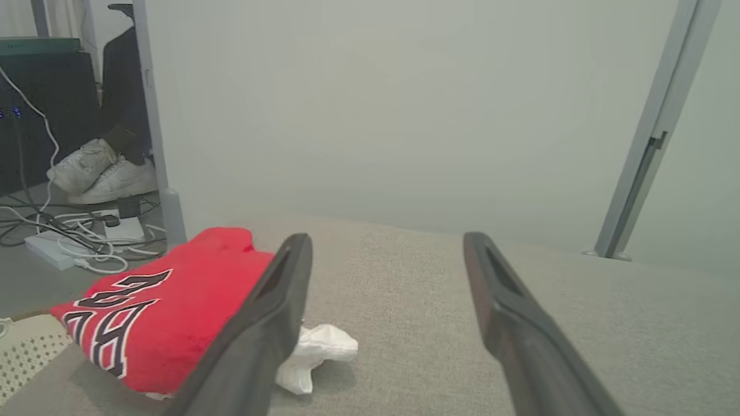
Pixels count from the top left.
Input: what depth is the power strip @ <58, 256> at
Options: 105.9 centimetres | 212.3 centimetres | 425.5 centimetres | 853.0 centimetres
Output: 105.9 centimetres
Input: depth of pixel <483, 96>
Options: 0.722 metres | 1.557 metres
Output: 0.722 metres
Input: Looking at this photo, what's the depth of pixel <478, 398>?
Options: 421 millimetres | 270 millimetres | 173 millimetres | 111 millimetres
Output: 270 millimetres
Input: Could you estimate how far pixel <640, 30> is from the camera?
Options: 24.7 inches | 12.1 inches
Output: 24.7 inches
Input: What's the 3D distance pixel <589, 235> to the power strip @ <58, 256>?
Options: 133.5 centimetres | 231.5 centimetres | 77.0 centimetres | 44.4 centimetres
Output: 133.5 centimetres
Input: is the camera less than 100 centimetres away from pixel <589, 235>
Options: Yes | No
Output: Yes
